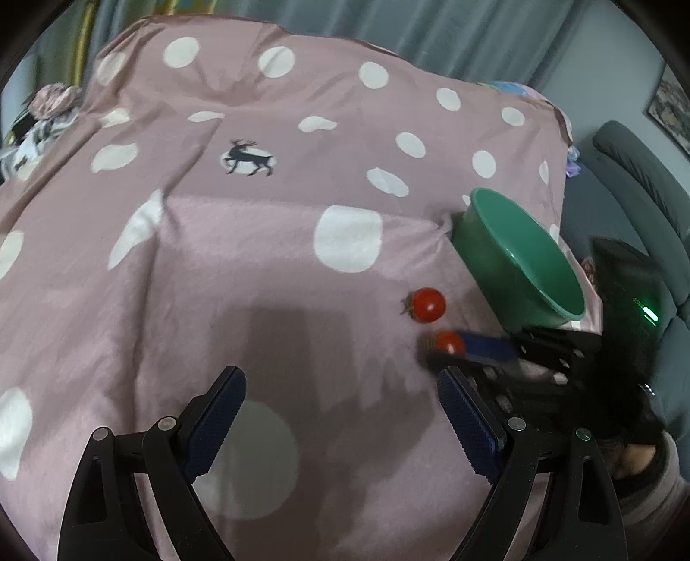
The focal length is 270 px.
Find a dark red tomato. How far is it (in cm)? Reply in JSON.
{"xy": [425, 304], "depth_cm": 20.7}
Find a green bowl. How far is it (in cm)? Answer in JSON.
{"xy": [513, 242], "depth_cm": 34.4}
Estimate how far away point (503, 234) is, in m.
0.34
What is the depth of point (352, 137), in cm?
40.6
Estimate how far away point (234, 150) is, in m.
0.29
